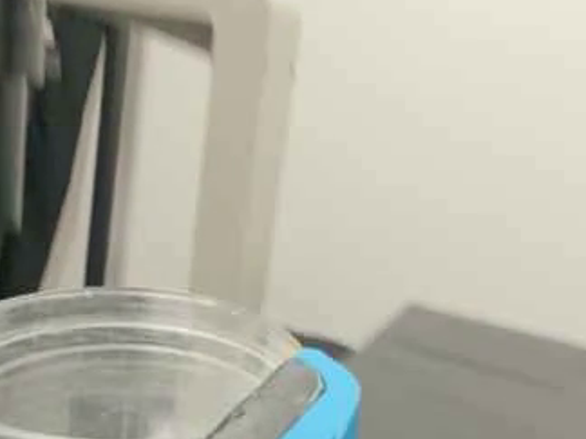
- farthest of the spot at (375, 385) and the spot at (527, 360): The spot at (527, 360)
- nearest to cam (the spot at (501, 327)|the spot at (216, 37)): The spot at (216, 37)
- depth of the spot at (217, 35): 33.4 centimetres
- distance from the spot at (375, 385) to the spot at (250, 279): 23.7 centimetres
